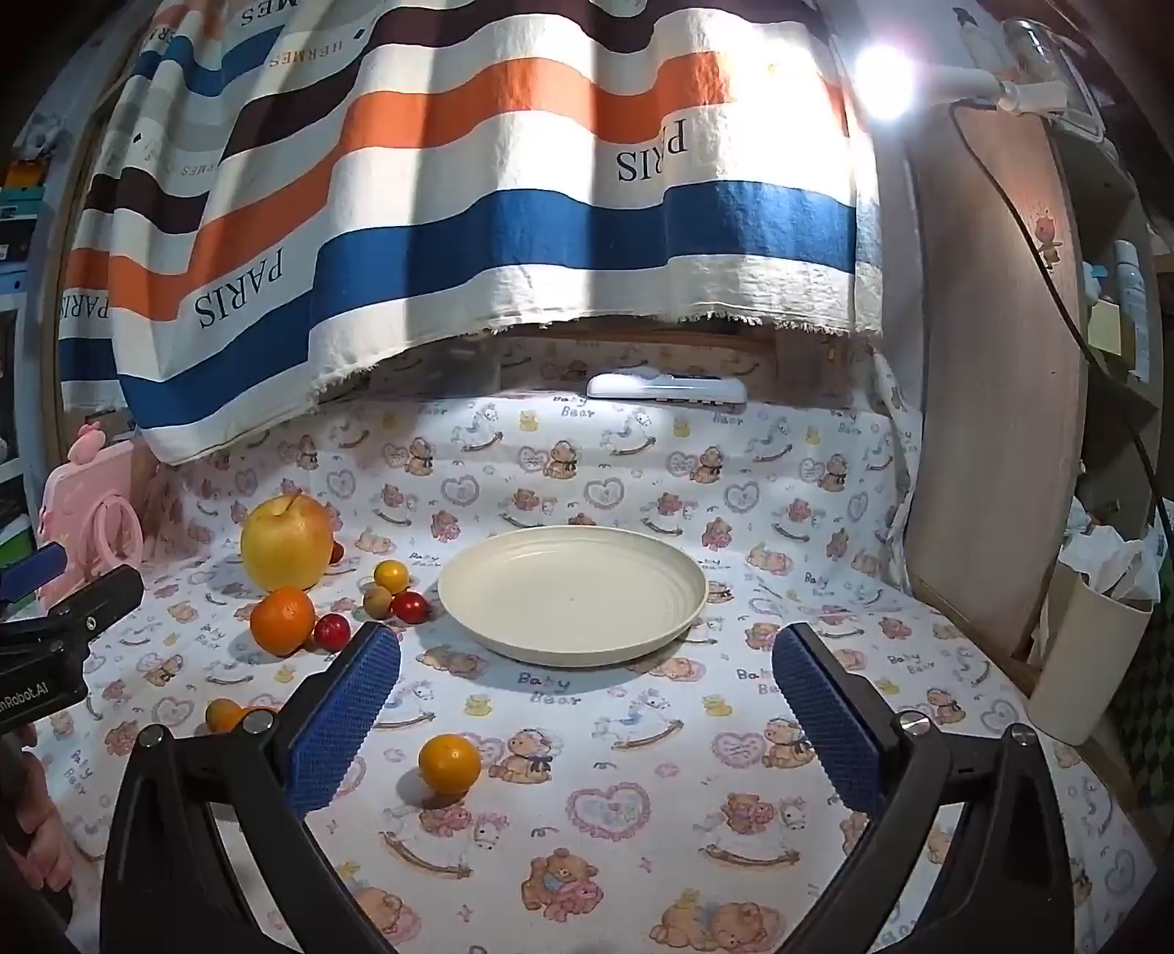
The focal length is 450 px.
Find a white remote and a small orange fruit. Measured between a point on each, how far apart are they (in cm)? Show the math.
White remote: at (637, 382), depth ~ 38.9 cm
Small orange fruit: at (283, 621), depth ~ 22.8 cm
Offset in the image plane ~ 29.6 cm
Depth offset = 38.9 - 22.8 = 16.1 cm
Straight-line distance = sqrt(offset in the image plane**2 + depth offset**2) = sqrt(29.6**2 + 16.1**2) = 33.7 cm
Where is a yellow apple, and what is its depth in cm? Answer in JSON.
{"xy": [287, 538], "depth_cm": 29.5}
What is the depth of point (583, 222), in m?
0.356
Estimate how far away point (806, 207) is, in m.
0.287
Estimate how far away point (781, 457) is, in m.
0.406
